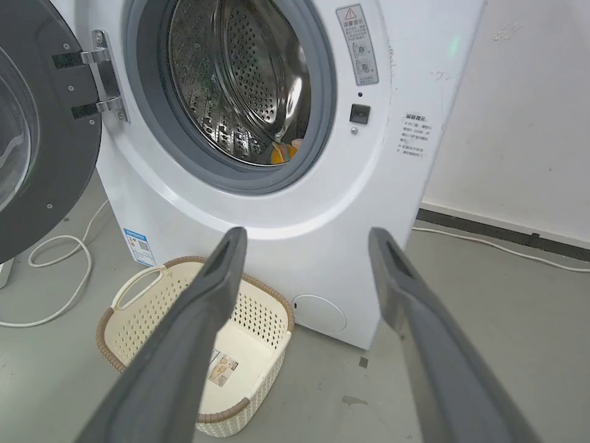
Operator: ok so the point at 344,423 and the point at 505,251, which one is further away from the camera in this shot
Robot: The point at 505,251
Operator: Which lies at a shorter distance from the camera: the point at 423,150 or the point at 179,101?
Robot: The point at 423,150
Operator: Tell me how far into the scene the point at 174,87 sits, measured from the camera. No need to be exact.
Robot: 53cm
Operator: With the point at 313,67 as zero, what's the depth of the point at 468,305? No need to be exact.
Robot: 38cm
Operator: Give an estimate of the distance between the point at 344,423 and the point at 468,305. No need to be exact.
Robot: 42cm
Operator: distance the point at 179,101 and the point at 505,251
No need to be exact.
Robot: 96cm
